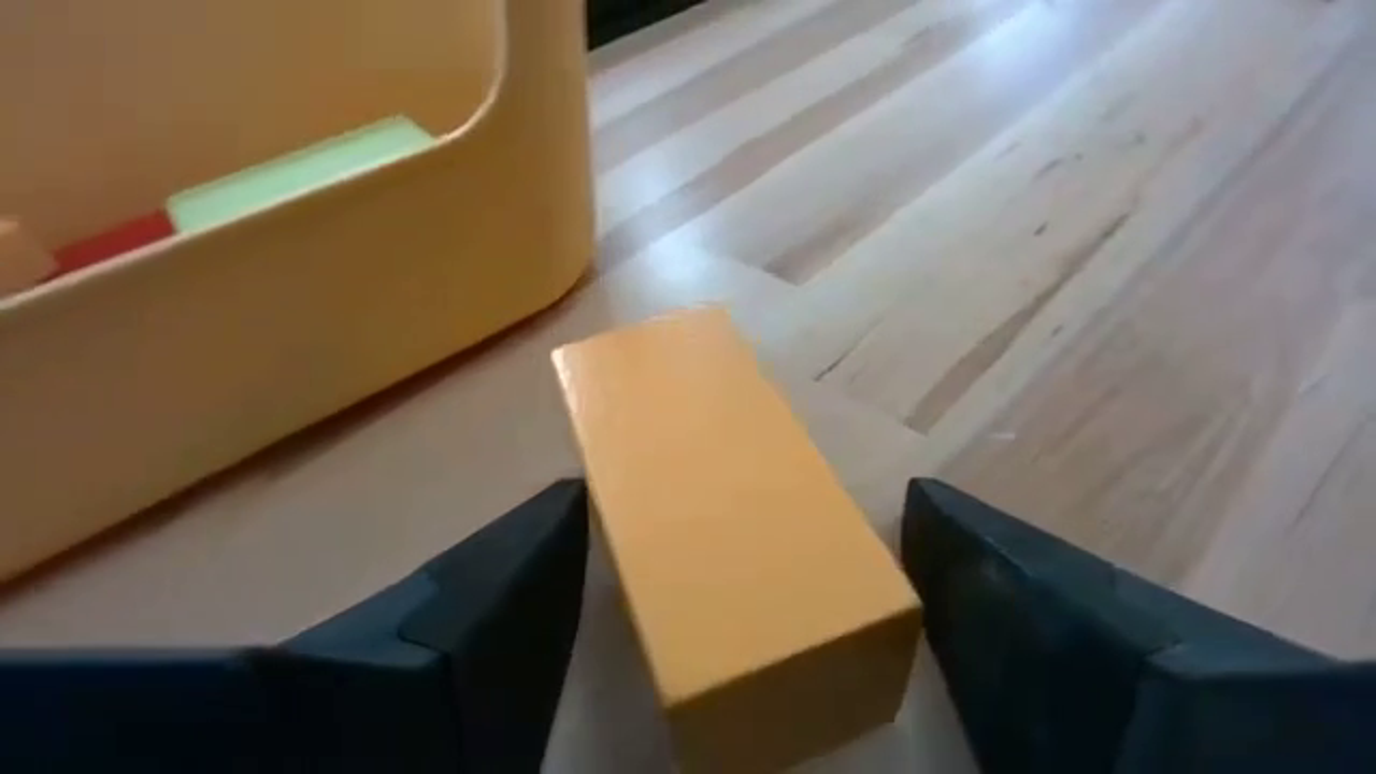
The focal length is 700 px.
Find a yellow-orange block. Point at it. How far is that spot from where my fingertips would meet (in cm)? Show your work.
Where the fingertips would meet: at (757, 515), depth ≈ 11.0 cm
Yellow-orange block: at (770, 600), depth ≈ 7.4 cm
Ahead = object depth − fingertip depth = 7.4 − 11.0 = -3.6 cm
Right of the fingertips ≈ -0.2 cm
Down from the fingertips ≈ 0.3 cm
Distance = √(ahead² + right² + down²) = √((-3.6)² + (-0.2)² + 0.3²) = 3.6 cm
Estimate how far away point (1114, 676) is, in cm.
6.3
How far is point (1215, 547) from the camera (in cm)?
9.7
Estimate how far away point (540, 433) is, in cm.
13.1
